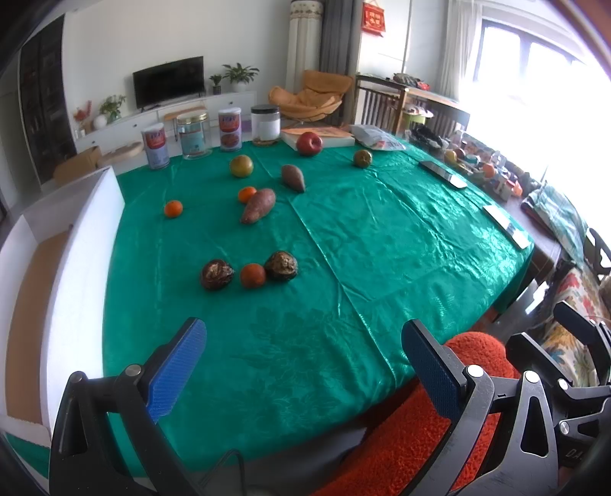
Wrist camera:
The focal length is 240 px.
Which is at less depth: the spot at pixel (348, 158) or the spot at pixel (246, 327)?
=> The spot at pixel (246, 327) is the nearer one.
Camera-to-spot at pixel (170, 165) range? Roughly is fine.
=> Close to 54 cm.
Is the spot at pixel (262, 71) nearer to the point the photo was taken from than the spot at pixel (414, 277)? Write 1 for yes and 0 for no.
=> 0
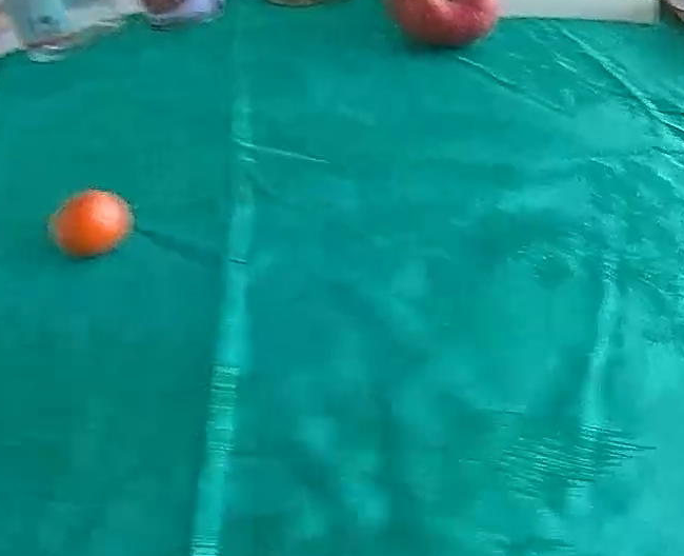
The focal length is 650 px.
Which is at less depth: the spot at pixel (40, 271) or the spot at pixel (214, 544)?
=> The spot at pixel (214, 544) is the nearer one.
Camera-to-spot at pixel (165, 478) range? Roughly is fine.
=> Close to 21 cm.
Is the spot at pixel (407, 357) nearer to the point the photo was taken from than the spot at pixel (240, 482)? Write 1 for yes and 0 for no.
=> 0
